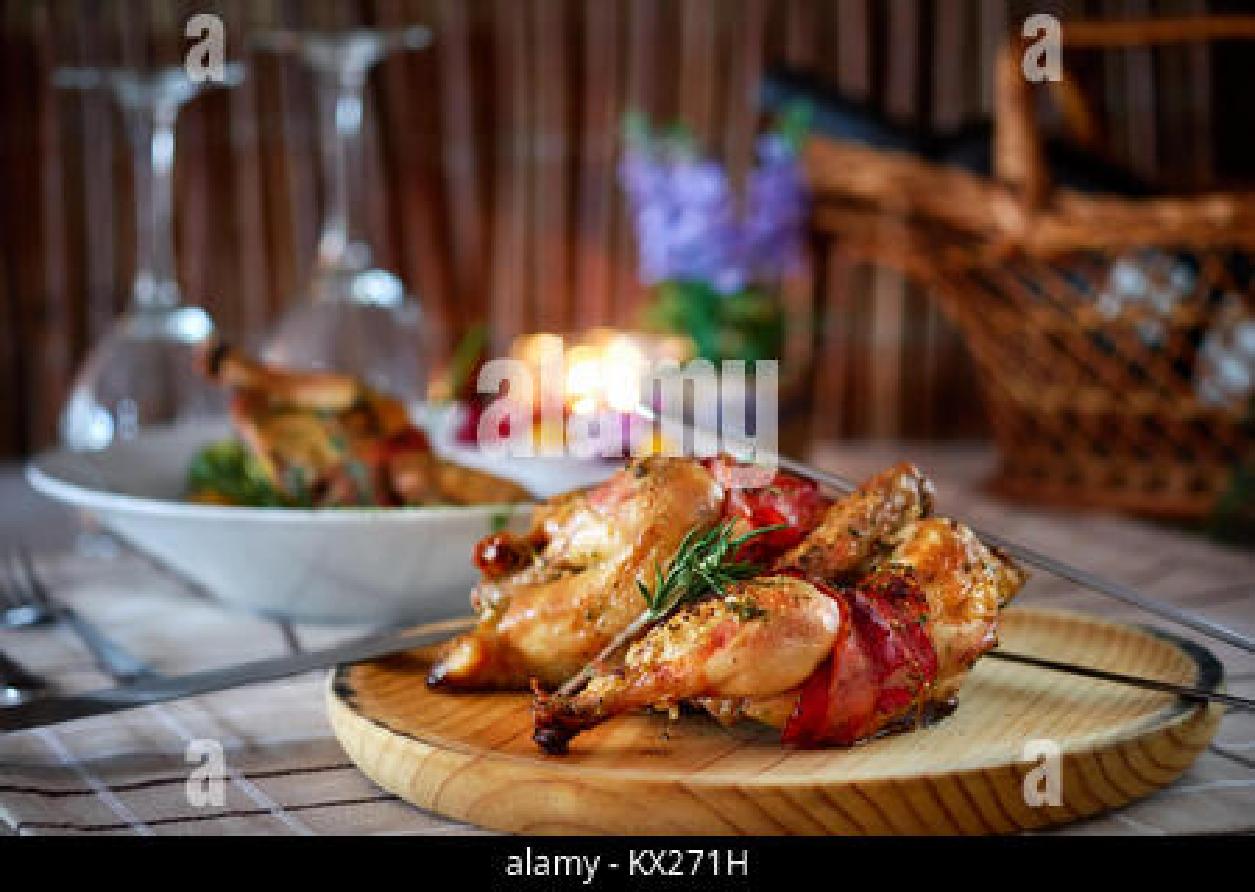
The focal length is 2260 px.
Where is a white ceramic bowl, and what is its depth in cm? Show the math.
Position in the image: (291, 539)
Endpoints: (29, 478), (598, 478)
Apparent span = 598 - 29 = 569 px
Physical span ≈ 22.5 cm
Distance from the camera = focal length · physical span / apparent span = 2260 · 22.5 / 569 = 89.4 cm
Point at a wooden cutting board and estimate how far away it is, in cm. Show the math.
Position in the image: (779, 779)
Endpoints: (361, 762), (1214, 728)
Apparent span = √((1214 - 361)² + (762 - 728)²) = 854 px
Physical span ≈ 25.5 cm
Distance from the camera = focal length · physical span / apparent span = 2260 · 25.5 / 854 = 67.5 cm
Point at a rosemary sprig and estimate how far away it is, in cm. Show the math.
Position in the image: (681, 583)
Endpoints: (559, 689), (782, 525)
Apparent span = √((782 - 559)² + (689 - 525)²) = 277 px
Physical span ≈ 8.7 cm
Distance from the camera = focal length · physical span / apparent span = 2260 · 8.7 / 277 = 71.0 cm
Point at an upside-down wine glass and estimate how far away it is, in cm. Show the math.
Position in the image: (157, 299)
Endpoints: (138, 433), (154, 71)
Apparent span = √((154 - 138)² + (433 - 71)²) = 362 px
Physical span ≈ 18.6 cm
Distance from the camera = focal length · physical span / apparent span = 2260 · 18.6 / 362 = 116.1 cm
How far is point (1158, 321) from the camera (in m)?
1.181
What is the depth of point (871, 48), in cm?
156.4
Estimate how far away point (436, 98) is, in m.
1.543
